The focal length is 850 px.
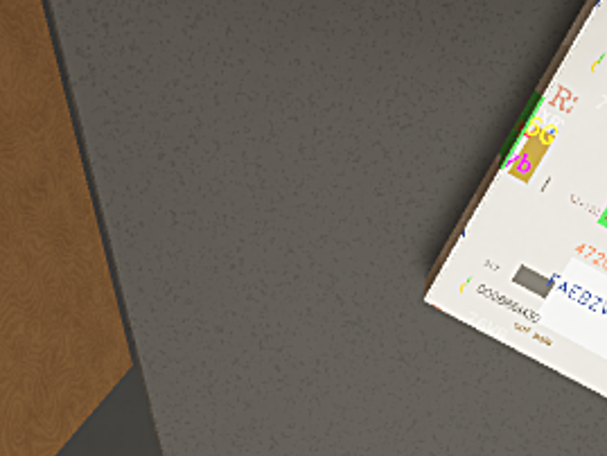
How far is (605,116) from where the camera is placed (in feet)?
0.952

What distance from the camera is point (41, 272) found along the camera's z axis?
0.903 meters

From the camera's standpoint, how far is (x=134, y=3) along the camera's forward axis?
13.06 inches

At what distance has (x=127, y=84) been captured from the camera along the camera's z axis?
13.36 inches

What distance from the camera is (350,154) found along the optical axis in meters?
0.333
